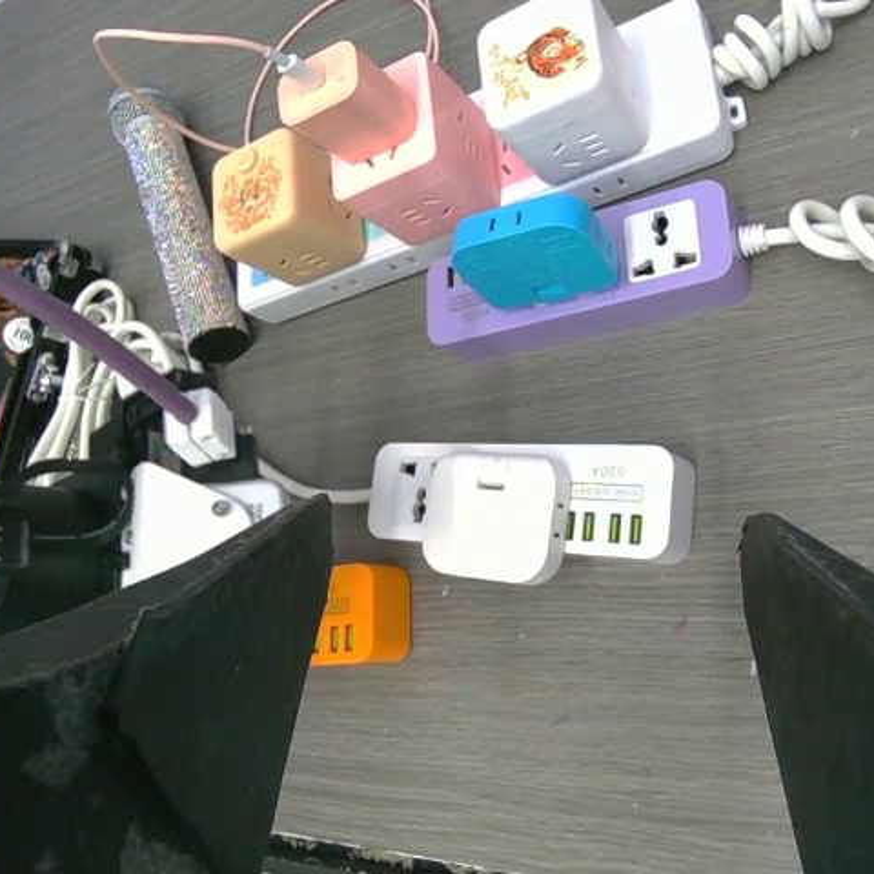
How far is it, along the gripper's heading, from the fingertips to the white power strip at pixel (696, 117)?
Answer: 25.9cm
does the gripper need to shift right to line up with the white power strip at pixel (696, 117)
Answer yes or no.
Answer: Yes
